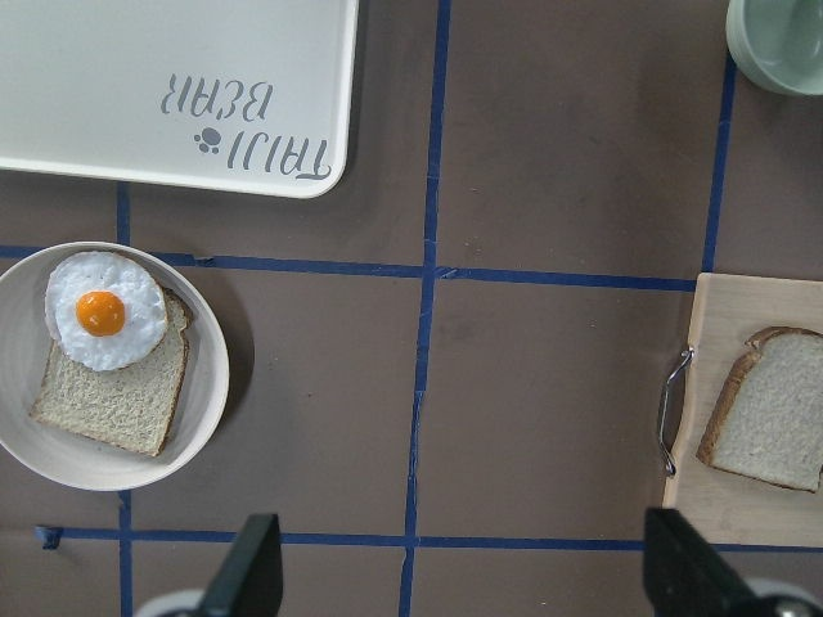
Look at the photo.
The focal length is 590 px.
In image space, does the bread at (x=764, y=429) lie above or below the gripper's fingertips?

above

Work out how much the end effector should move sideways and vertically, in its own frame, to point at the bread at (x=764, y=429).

right by 284mm, then down by 77mm

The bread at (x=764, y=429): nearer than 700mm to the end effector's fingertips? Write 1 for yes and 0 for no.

1

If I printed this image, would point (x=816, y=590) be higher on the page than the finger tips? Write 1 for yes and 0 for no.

0

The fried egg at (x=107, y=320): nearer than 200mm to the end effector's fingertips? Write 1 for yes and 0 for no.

0

